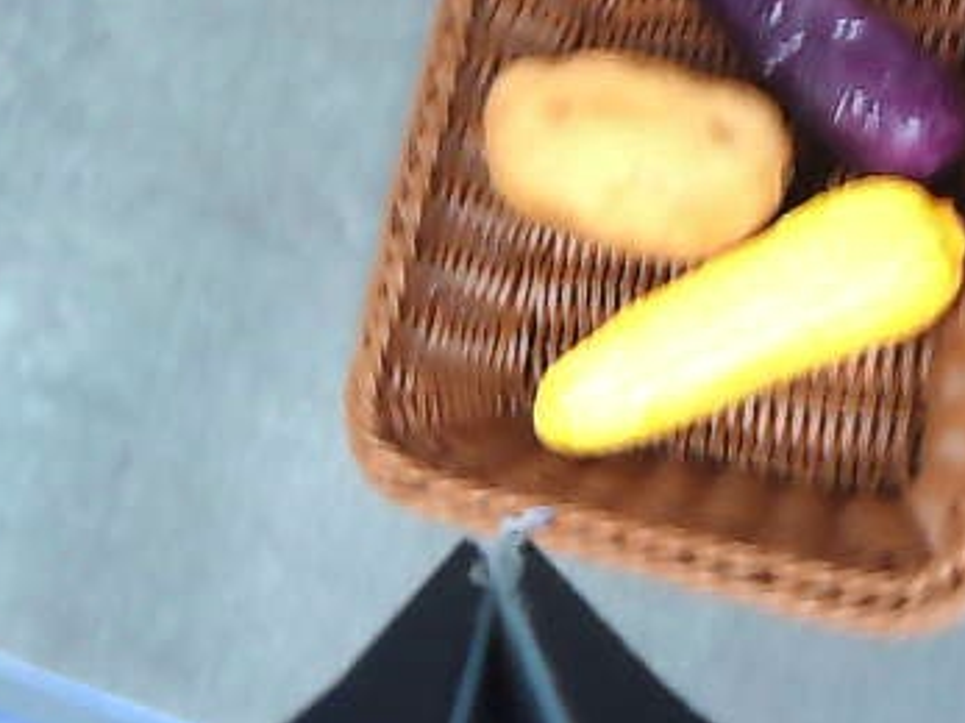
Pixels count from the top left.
1. If the robot turns its camera a little to the left, does the purple eggplant move toward the middle of the view?
no
2. Which half of a mirrored copy of this photo contains the purple eggplant, left or right?
left
